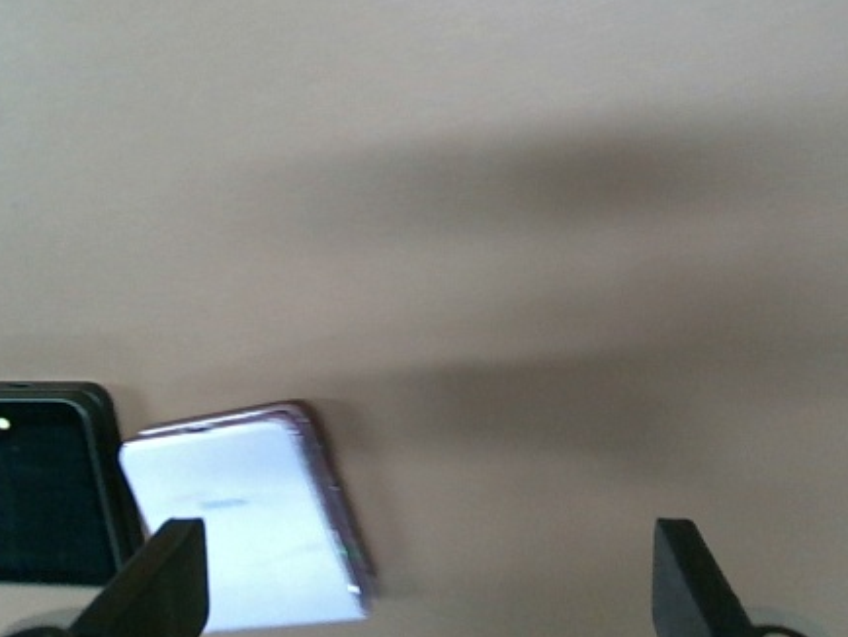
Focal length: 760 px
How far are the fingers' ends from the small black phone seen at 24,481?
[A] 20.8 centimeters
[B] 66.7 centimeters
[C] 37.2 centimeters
A
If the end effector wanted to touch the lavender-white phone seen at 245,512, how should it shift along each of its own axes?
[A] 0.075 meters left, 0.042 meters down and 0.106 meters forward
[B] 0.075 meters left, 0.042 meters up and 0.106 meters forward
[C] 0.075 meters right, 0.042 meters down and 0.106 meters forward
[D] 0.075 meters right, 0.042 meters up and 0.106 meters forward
A
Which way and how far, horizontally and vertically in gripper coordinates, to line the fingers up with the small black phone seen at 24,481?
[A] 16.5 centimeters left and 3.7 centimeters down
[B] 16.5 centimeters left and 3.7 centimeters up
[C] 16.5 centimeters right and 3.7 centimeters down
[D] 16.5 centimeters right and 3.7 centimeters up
A
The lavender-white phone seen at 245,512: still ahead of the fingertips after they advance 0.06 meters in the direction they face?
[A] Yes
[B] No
A
